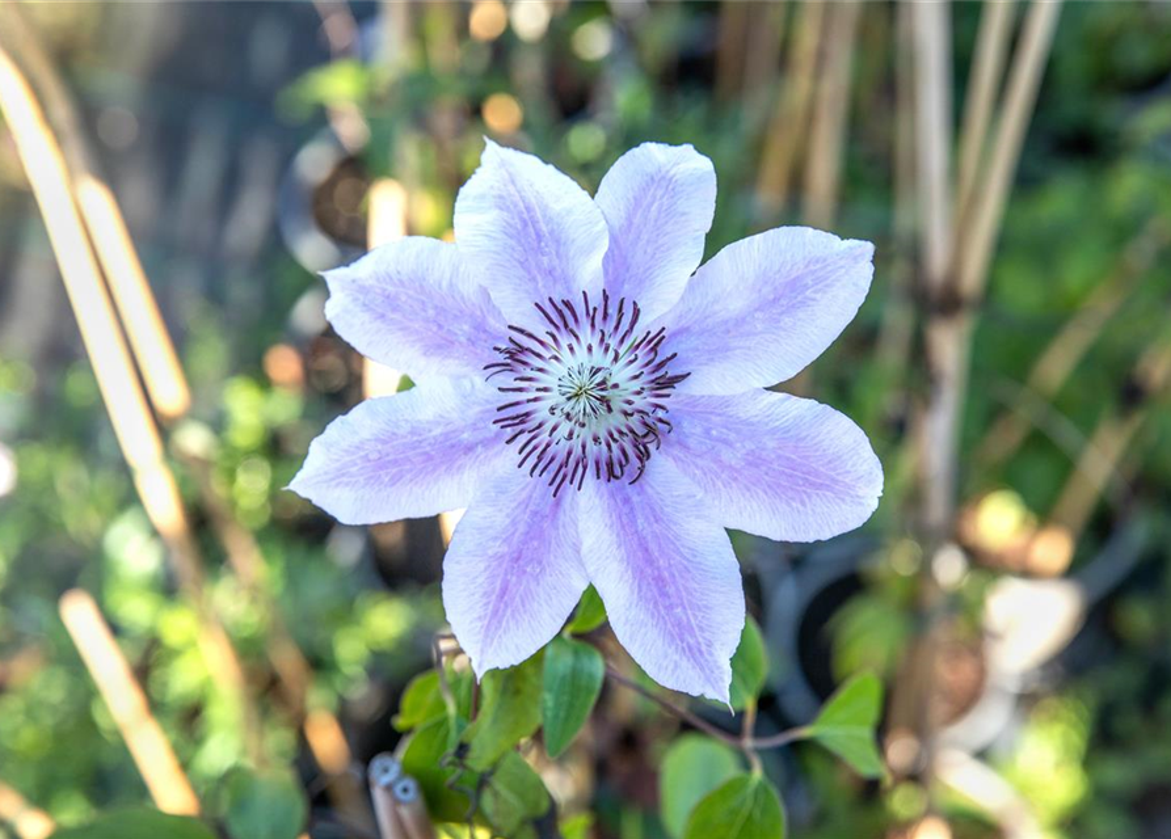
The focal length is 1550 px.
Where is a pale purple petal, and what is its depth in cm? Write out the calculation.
Position in the image: (665, 578)
Opposite edges: (626, 484), (717, 699)
Size in the image = √((717 - 626)² + (699 - 484)²) = 233 px
Physical size ≈ 5.8 cm
Depth = focal length × physical size / size in the image = 1550 × 5.8 / 233 = 38.6 cm
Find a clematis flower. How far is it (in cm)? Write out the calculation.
Position in the image: (601, 404)
Opposite edges: (333, 325), (873, 456)
Size in the image = √((873 - 333)² + (456 - 325)²) = 556 px
Physical size ≈ 13.8 cm
Depth = focal length × physical size / size in the image = 1550 × 13.8 / 556 = 38.5 cm
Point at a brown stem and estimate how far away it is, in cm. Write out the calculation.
Position in the image: (703, 722)
Opposite edges: (606, 673), (800, 738)
Size in the image = √((800 - 606)² + (738 - 673)²) = 205 px
Physical size ≈ 5.7 cm
Depth = focal length × physical size / size in the image = 1550 × 5.7 / 205 = 43.1 cm
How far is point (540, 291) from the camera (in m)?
0.394
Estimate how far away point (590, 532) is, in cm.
39.2
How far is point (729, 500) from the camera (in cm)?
38.5
